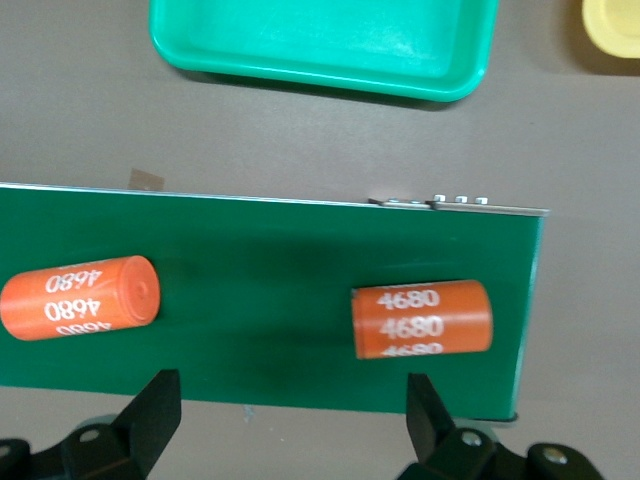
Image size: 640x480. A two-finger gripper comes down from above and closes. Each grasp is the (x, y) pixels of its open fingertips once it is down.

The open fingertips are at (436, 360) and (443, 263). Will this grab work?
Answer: Yes

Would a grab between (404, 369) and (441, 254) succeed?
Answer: Yes

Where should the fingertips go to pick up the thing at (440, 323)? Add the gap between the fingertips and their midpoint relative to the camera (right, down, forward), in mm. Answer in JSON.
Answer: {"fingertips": [[415, 267], [416, 359]], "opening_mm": 64, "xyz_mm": [63, 49, 261]}

